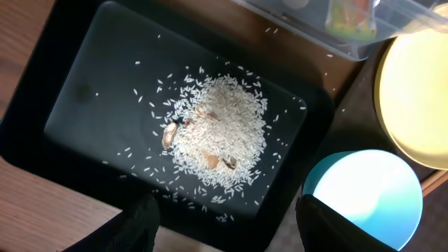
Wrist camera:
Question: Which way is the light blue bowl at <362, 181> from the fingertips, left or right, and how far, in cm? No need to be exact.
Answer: right: 16 centimetres

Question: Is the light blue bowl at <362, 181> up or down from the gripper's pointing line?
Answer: down

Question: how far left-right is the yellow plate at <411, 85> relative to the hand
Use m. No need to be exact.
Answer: right: 0.22 metres

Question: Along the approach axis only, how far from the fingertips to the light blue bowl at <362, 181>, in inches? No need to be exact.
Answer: 6 inches

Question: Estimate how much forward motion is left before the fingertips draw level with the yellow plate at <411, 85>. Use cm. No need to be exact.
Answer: 19 centimetres

